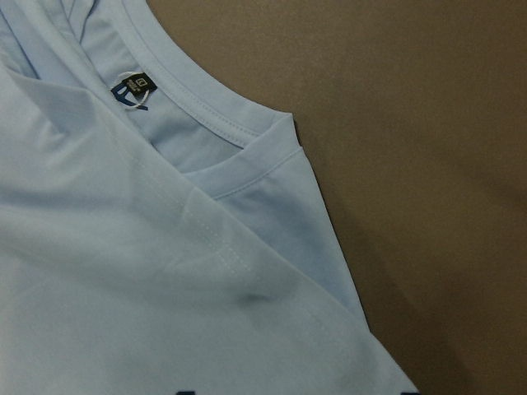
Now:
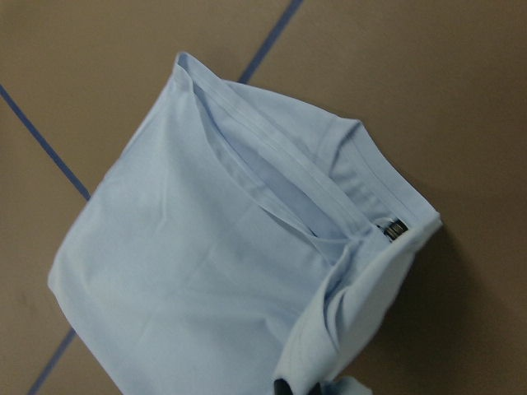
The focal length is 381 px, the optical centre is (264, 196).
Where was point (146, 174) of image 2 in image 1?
out of view
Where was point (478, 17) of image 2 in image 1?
out of view
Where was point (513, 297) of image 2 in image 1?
out of view
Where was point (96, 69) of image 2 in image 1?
out of view
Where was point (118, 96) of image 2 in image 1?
out of view
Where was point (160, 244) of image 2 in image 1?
out of view
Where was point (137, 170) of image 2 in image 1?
out of view
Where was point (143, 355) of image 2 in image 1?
out of view
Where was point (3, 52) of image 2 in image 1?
out of view
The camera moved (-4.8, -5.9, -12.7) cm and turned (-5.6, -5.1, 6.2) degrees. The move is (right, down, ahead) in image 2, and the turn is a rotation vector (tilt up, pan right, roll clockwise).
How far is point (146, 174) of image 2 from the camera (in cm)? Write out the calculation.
In image 1: out of view, so can't triangulate
Depth ≈ 32.0 cm
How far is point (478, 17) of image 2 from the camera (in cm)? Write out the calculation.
In image 1: out of view, so can't triangulate
Depth ≈ 27.9 cm
